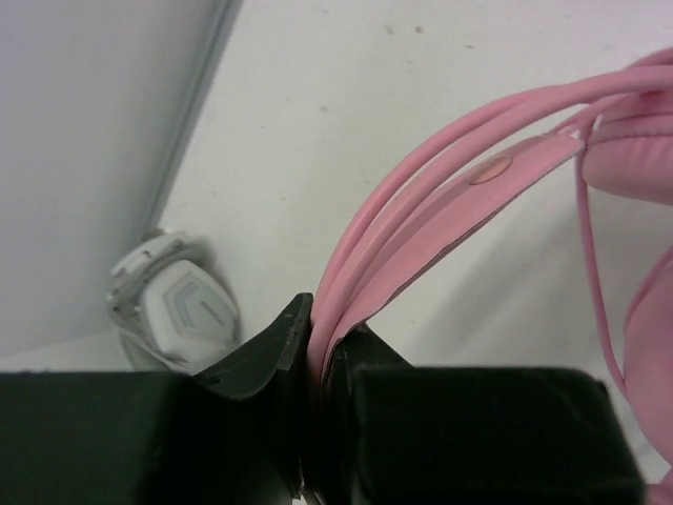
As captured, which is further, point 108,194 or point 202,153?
point 108,194

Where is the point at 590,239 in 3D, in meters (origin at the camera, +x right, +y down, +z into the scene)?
(0.168, -0.013, 0.273)

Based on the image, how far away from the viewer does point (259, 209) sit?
450 mm

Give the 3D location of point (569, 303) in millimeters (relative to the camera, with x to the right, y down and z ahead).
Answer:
(163, 32, 288)

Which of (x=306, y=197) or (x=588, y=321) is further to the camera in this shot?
(x=306, y=197)

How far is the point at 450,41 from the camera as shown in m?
0.32

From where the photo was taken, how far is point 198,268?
1.476 feet

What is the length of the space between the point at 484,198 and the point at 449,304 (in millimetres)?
251

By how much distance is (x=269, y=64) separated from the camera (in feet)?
1.38

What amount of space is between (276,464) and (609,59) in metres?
0.31

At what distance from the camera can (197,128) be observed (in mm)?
497

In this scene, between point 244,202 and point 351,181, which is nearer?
point 351,181

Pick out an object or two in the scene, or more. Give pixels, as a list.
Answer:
- earcup (641,158)

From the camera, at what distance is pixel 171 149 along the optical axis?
551 mm

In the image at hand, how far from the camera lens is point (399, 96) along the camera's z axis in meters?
0.34

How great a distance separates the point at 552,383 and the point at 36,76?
54.5 cm

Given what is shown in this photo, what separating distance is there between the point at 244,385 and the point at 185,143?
0.51 meters

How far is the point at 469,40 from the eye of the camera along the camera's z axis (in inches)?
12.11
